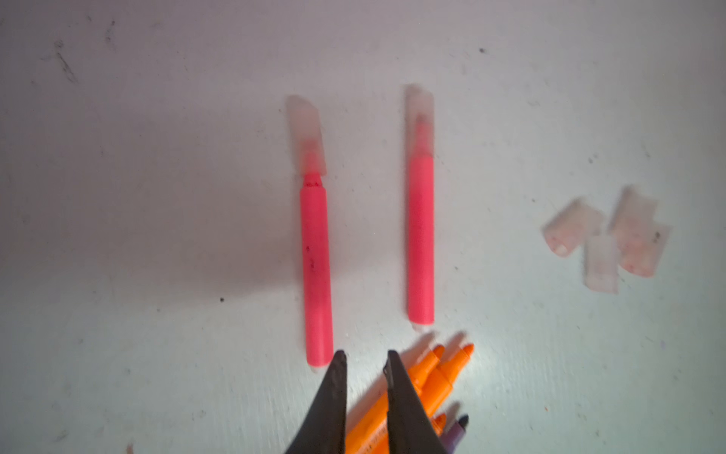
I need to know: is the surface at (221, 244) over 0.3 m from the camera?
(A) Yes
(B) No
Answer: B
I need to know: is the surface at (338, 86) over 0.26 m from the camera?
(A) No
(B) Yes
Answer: A
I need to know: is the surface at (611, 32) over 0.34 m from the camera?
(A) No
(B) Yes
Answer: A
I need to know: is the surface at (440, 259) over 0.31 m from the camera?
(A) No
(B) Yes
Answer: A
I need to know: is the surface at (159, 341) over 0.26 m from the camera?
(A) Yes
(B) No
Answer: B
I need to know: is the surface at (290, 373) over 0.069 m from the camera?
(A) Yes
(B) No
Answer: A
